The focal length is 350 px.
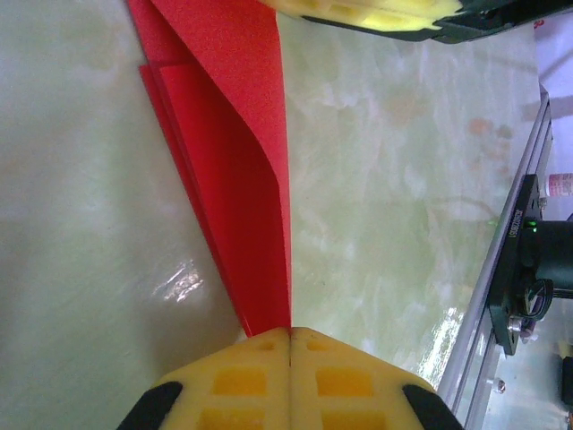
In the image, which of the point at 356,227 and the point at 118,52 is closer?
the point at 118,52

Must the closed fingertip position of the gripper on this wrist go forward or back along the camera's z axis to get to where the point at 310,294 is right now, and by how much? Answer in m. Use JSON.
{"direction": "forward", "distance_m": 0.020}

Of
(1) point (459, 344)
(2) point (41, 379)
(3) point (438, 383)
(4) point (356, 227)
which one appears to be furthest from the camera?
(1) point (459, 344)

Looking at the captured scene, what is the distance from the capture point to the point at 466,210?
233 mm

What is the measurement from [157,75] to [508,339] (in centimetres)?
32.4

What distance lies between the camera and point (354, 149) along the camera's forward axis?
0.135 metres

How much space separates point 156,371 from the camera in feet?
0.252

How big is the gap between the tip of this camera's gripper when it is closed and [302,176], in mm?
46

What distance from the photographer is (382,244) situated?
5.93 inches

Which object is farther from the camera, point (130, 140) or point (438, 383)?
point (438, 383)

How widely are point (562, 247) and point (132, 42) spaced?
35.1cm

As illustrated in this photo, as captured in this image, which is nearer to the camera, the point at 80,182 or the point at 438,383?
the point at 80,182

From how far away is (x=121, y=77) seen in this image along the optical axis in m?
0.072

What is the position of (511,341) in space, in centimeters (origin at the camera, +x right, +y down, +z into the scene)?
(18.8, 10.6, 29.1)

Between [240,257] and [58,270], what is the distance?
0.039 meters

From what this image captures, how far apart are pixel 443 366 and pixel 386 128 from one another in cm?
14.4

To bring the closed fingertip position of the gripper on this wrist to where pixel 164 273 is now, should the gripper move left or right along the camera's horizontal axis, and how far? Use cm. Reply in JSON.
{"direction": "left", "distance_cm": 2.8}

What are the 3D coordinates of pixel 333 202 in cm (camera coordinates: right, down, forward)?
(1.7, -0.4, 12.5)

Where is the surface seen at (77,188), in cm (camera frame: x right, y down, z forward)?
(-3.9, -0.5, 6.6)

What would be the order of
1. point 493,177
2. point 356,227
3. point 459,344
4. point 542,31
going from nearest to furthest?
1. point 356,227
2. point 459,344
3. point 493,177
4. point 542,31

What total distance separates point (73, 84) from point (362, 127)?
10.2 centimetres

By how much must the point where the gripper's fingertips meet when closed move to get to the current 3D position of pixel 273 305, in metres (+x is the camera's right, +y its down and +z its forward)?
(-0.005, -0.006, -0.001)

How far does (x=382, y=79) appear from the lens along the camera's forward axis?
0.497 feet

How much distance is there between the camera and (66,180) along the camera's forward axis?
0.064 m

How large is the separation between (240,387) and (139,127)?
0.189 feet

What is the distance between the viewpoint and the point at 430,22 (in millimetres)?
85

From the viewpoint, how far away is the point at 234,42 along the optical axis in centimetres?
8.5
